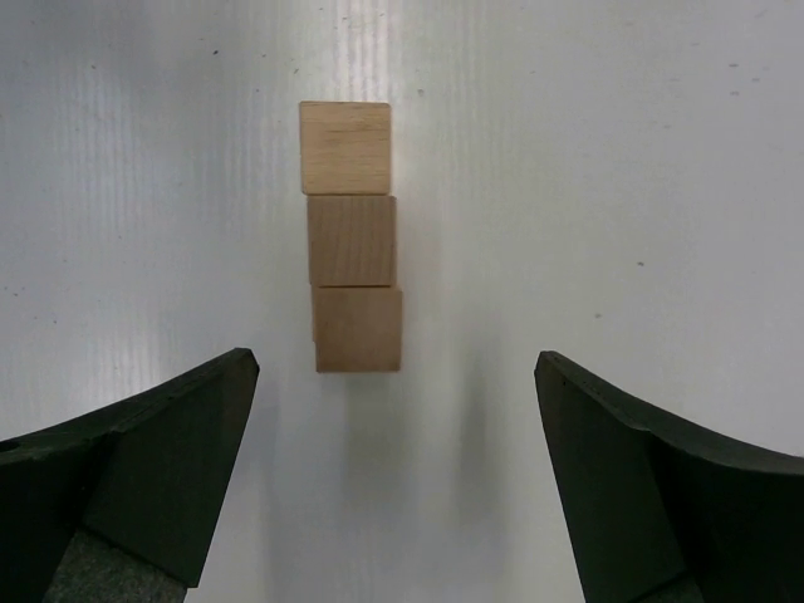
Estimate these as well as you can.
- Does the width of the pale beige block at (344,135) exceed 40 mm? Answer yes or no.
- No
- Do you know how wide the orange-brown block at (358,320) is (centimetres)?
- 3.0 cm
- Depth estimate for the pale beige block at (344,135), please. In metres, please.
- 0.160 m
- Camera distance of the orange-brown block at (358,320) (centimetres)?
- 17.0 cm
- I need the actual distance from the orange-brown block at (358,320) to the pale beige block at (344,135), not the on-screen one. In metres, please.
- 0.062 m
